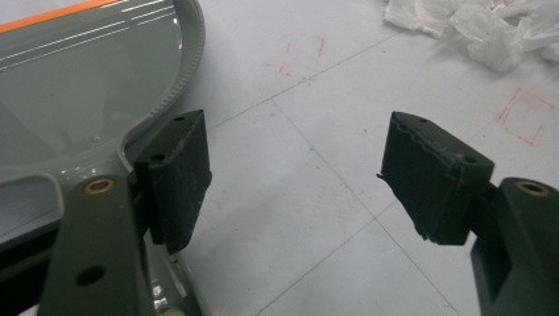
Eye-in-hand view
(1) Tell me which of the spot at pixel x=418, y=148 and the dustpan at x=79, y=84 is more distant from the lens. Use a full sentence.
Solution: For the spot at pixel x=418, y=148 versus the dustpan at x=79, y=84, the deeper object is the dustpan at x=79, y=84.
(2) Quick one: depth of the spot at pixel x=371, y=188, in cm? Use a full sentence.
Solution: The camera is separated from the spot at pixel x=371, y=188 by 15.4 centimeters.
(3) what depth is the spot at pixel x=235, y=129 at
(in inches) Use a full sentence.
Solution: From the viewpoint of this photo, the spot at pixel x=235, y=129 is 6.5 inches away.
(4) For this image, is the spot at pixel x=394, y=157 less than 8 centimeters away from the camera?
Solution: no
